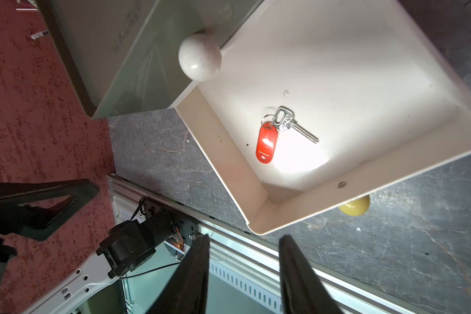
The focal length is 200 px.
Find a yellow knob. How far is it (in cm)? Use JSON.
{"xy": [356, 207], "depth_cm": 17.2}
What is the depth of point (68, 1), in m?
0.16
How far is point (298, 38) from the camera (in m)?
0.19
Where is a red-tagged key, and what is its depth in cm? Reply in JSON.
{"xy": [269, 132], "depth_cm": 23.2}
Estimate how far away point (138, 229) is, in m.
0.43
